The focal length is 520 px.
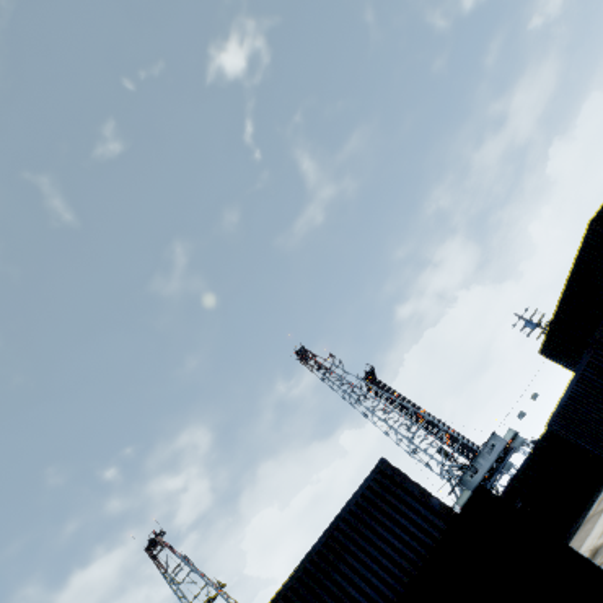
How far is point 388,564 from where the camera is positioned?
1377 cm

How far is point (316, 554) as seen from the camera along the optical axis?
14.3 metres

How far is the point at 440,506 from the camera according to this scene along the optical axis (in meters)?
14.3

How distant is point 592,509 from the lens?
18897 millimetres

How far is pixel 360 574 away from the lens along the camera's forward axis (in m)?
13.8

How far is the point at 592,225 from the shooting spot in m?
22.4

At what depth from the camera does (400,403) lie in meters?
64.6

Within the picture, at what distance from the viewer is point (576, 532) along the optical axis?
1904 cm

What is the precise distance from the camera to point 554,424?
67.4 ft
